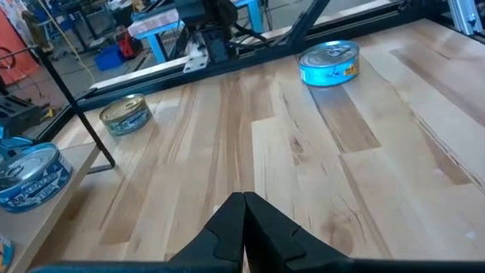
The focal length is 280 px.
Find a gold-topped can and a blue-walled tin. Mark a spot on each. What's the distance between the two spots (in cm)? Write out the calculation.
Gold-topped can: pixel (125, 115), depth ≈ 46.9 cm
Blue-walled tin: pixel (30, 179), depth ≈ 29.0 cm
Offset in the image plane ≈ 10.2 cm
Depth offset = 46.9 − 29.0 = 17.9 cm
Total distance = √(offset in the image plane² + depth offset²) = √(10.2² + 17.9²) = 20.6 cm
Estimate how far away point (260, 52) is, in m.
0.53
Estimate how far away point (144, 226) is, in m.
0.29
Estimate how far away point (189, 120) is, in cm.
45.1
